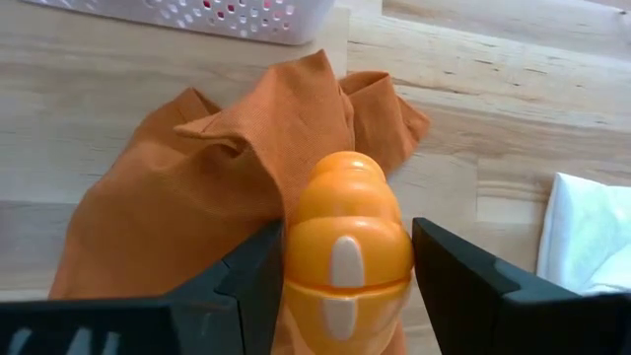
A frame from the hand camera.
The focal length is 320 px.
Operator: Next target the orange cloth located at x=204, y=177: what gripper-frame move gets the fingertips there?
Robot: 6.2 cm left, 0.6 cm up, 3.5 cm forward
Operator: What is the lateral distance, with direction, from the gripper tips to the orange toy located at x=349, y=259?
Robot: 0.3 cm left
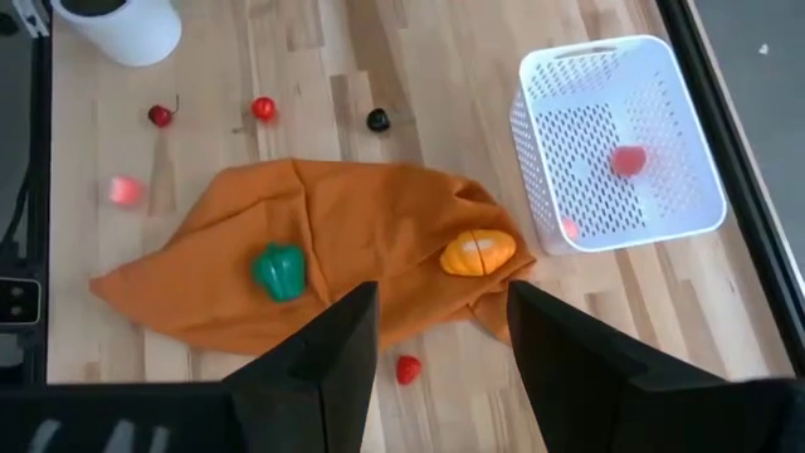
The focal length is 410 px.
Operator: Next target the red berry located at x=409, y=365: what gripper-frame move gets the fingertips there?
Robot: 1.3 cm left, 19.9 cm down, 21.6 cm forward
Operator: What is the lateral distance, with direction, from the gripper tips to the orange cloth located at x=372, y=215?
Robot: 5.1 cm left
